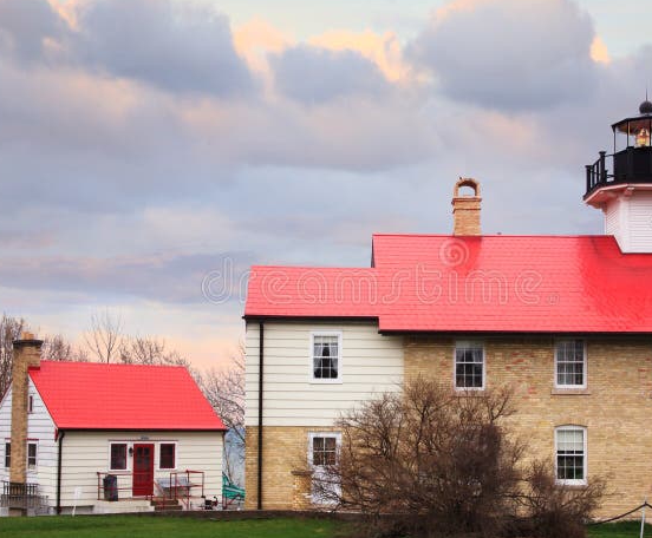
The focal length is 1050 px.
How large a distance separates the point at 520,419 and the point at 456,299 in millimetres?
3663

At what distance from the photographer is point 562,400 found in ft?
89.9

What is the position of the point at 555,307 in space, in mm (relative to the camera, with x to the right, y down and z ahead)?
(6174, 1034, 28061)

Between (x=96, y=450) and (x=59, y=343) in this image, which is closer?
(x=96, y=450)

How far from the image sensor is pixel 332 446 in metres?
27.6

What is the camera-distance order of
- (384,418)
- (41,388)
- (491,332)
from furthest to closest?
(41,388)
(491,332)
(384,418)

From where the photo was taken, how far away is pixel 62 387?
109 ft

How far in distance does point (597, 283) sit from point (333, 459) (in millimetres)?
8864

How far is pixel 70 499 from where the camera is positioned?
31.2 m

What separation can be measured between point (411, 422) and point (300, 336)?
732 centimetres

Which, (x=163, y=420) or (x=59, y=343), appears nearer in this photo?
(x=163, y=420)

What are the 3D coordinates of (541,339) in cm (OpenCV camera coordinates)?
(571, 186, 2768)

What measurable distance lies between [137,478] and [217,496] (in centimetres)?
262

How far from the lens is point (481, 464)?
19404 millimetres

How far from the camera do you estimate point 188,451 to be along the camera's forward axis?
3316cm

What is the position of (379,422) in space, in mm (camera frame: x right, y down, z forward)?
(1097, 3144, 21453)

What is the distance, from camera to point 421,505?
19523 millimetres

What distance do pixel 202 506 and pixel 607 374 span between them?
1309cm

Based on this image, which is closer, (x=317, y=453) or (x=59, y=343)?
(x=317, y=453)

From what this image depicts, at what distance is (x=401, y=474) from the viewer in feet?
64.5

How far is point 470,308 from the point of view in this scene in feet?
92.0

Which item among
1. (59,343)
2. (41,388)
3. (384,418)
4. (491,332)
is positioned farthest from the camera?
(59,343)

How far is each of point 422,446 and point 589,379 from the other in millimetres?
8326
